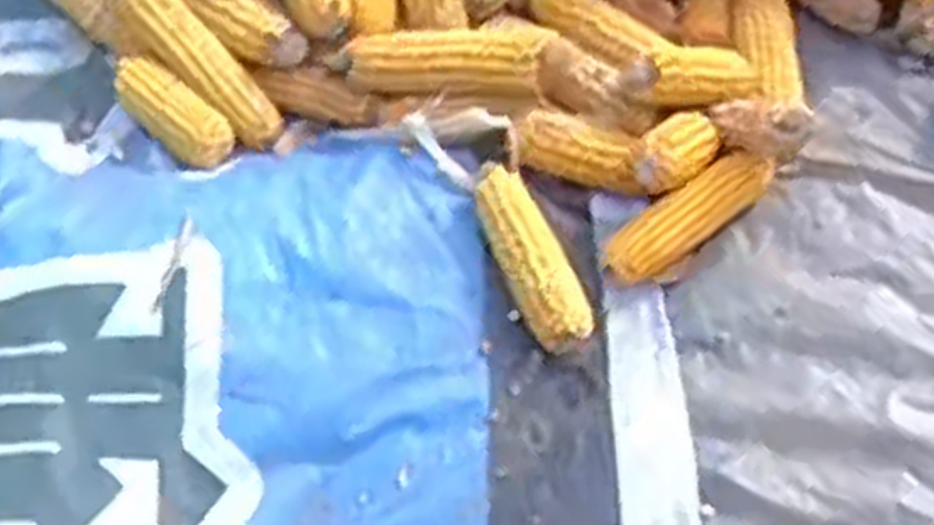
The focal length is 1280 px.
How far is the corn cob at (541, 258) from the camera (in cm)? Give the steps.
Edge pixels: (483, 165), (576, 352)
Real span ≈ 16.7 cm
Apparent span = √((576 − 483)² + (352 − 165)²) = 209 px
Depth = focal length × real span ÷ apparent span = 1280 × 16.7 ÷ 209 = 102.3 cm
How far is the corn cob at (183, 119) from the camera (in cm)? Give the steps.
Edge pixels: (114, 64), (228, 161)
Real span ≈ 12.8 cm
Apparent span = √((228 − 114)² + (161 − 64)²) = 150 px
Depth = focal length × real span ÷ apparent span = 1280 × 12.8 ÷ 150 = 109.2 cm
